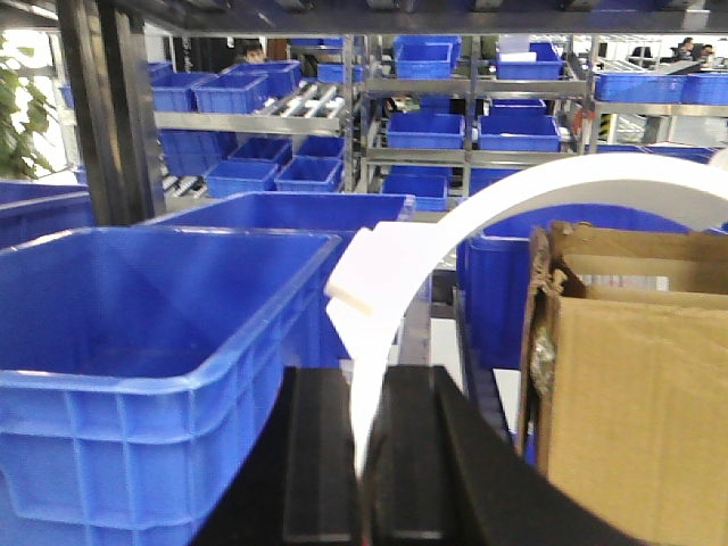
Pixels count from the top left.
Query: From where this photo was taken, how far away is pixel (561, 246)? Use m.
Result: About 0.577 metres.
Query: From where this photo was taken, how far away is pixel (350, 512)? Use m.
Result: About 0.074 metres.
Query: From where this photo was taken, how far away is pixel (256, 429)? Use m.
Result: About 0.361 metres.
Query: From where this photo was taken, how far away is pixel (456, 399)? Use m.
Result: About 0.097 metres.
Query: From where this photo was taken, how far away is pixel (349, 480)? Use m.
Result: About 0.080 metres.
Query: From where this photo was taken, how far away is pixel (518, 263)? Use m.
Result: About 0.627 metres.
